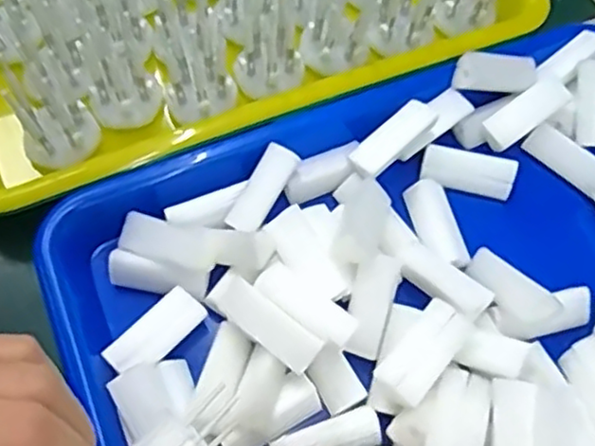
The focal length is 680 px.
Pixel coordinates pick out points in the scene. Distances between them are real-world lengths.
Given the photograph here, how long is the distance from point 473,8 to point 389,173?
117 millimetres

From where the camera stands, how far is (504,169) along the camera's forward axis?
13.63 inches

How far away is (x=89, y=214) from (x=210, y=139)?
0.07m

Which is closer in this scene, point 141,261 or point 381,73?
point 141,261

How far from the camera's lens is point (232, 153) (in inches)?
13.15

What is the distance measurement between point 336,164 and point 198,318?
4.04 inches

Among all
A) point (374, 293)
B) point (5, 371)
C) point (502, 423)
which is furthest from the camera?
point (374, 293)

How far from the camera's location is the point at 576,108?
36.2 centimetres

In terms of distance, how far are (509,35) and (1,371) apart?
0.994 feet

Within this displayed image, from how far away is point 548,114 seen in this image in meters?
0.35

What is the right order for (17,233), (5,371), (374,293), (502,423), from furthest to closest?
(17,233) > (374,293) > (502,423) > (5,371)

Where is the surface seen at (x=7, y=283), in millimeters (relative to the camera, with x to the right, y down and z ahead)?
(-148, 31, 340)

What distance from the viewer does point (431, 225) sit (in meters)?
0.34

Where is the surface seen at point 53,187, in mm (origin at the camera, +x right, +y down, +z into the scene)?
(-116, -17, 316)

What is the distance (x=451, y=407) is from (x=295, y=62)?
0.19 metres

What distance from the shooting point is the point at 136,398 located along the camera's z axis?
0.28 metres

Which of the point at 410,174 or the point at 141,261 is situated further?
the point at 410,174

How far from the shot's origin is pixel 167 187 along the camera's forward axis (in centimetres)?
32.9

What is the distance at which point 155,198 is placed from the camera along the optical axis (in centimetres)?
32.7

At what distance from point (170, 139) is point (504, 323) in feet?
0.59

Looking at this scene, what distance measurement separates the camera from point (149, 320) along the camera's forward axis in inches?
11.90

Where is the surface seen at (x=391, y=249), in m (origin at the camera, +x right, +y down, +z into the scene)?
(0.043, 0.012, 0.315)

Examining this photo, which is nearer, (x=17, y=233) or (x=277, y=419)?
(x=277, y=419)
